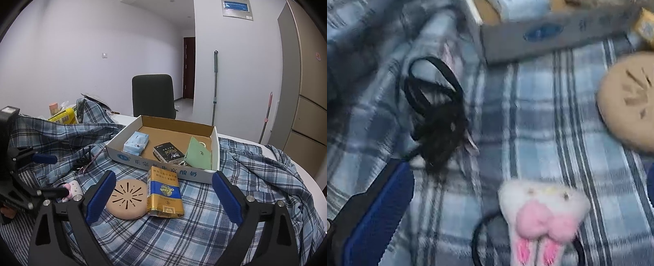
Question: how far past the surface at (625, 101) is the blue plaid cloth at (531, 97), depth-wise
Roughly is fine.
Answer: 3 centimeters

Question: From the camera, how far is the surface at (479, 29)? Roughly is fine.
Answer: 20 centimeters

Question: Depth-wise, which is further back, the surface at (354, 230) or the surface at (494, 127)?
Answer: the surface at (494, 127)

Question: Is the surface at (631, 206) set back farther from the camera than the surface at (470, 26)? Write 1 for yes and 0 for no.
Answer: 0

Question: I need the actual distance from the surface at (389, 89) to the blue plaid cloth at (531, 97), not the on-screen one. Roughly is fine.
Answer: 10 centimeters

